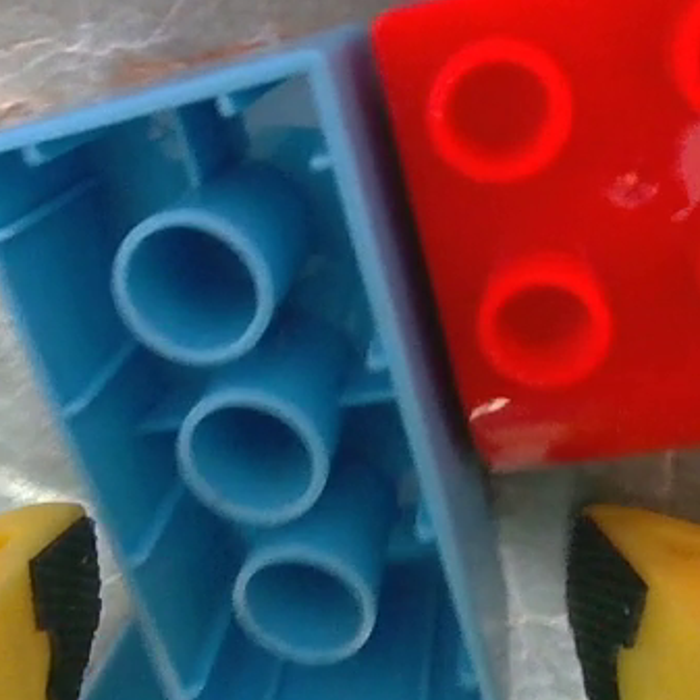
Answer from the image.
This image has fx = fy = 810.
Which way would a fan aimed from the upside-down blue lego at (250, 426) at the red lego at (632, 221) push the air, left or right as seen by the camera?

right

To make the centring error on the red lego at (632, 221) worse, should the camera be rotated right or left?

left

